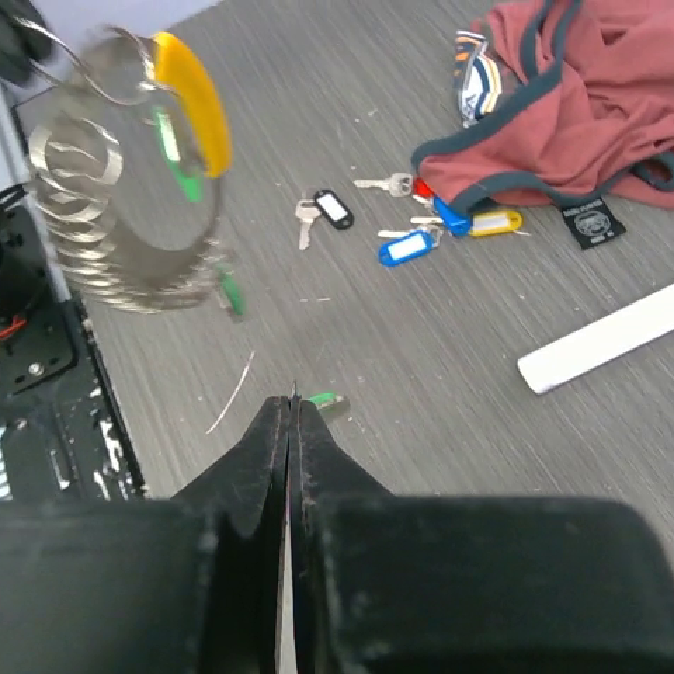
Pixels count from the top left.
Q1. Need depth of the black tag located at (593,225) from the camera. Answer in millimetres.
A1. 455 millimetres, roughly.

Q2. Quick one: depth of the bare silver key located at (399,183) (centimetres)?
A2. Around 50.4 centimetres.

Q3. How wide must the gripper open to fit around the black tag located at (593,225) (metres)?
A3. It's about 0.036 metres across.

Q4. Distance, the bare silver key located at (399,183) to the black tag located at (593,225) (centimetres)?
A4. I get 16.7 centimetres.

